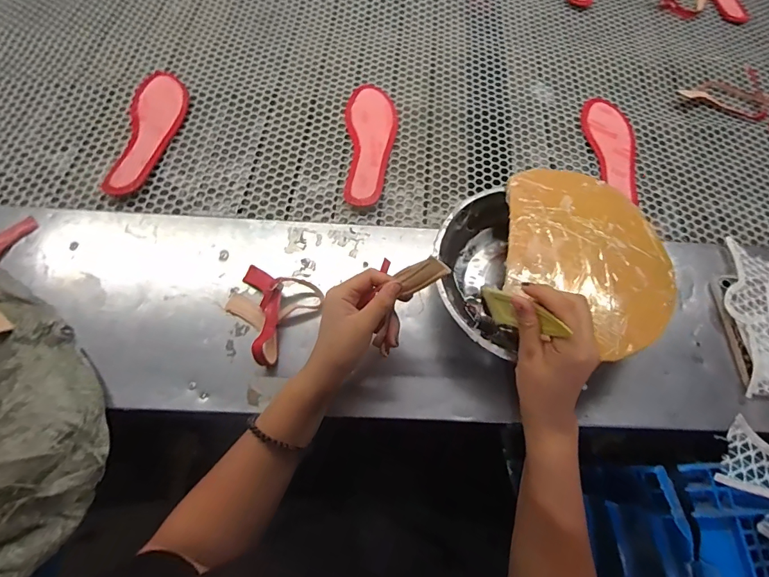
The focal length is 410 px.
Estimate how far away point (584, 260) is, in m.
0.47
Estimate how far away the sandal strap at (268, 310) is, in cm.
48.1
